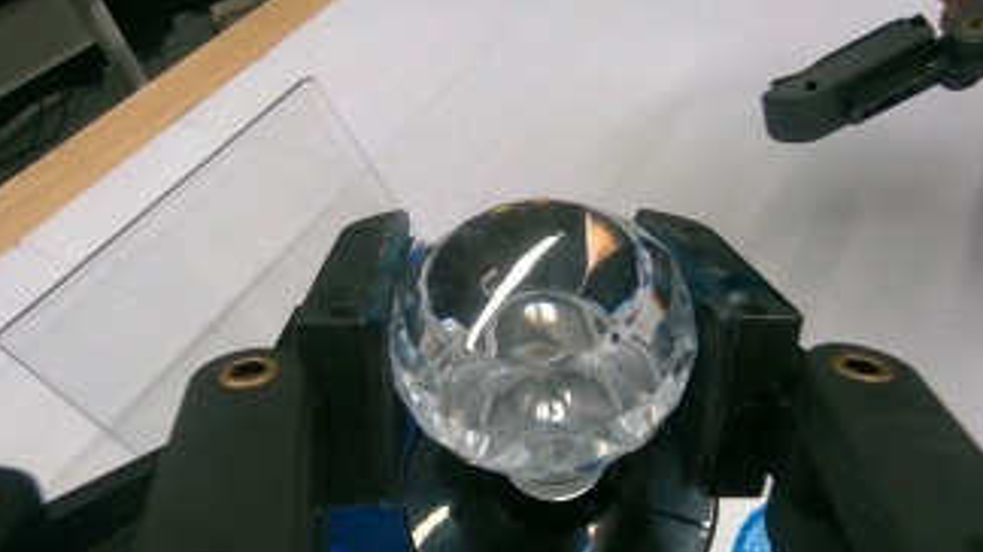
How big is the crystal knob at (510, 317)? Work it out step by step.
True size: about 4.0 cm
Endpoints: (418, 262), (667, 412)
Size in the image = sqrt((667 - 418)^2 + (412 - 262)^2) = 291 px
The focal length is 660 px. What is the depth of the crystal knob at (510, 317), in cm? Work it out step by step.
Distance from the camera = focal length * true size / size in the image = 660 * 4.0 / 291 = 9.1 cm
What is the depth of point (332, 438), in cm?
8.5
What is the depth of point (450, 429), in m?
0.085
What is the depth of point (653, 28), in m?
0.413
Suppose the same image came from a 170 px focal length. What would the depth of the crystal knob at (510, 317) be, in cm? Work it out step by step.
Distance from the camera = focal length * true size / size in the image = 170 * 4.0 / 291 = 2.3 cm
